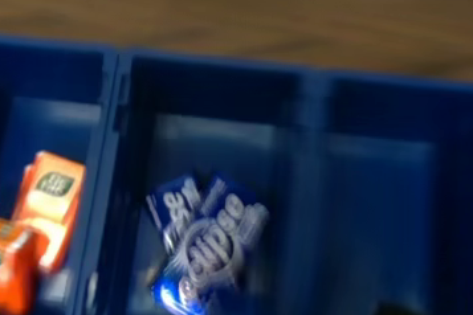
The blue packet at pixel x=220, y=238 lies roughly 5.5 inches from the fingertips.
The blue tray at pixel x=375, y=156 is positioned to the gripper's right.
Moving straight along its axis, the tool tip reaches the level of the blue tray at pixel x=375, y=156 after 7.1 inches.
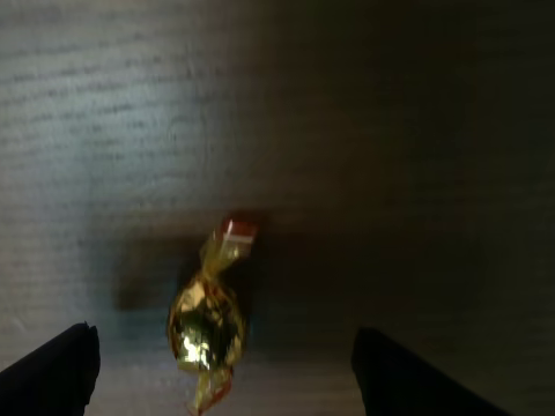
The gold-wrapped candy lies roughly 0.3 inches from the fingertips.
